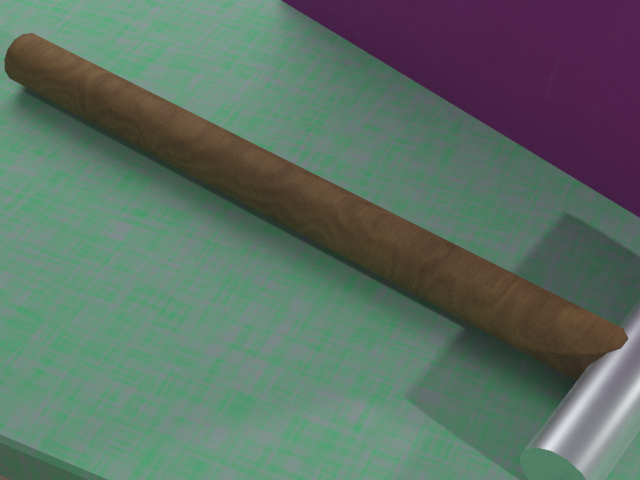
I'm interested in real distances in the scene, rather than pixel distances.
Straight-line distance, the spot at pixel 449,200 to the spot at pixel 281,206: 7.6 centimeters.
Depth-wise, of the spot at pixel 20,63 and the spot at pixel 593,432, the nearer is the spot at pixel 593,432.
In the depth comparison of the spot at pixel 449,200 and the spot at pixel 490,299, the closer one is the spot at pixel 490,299.
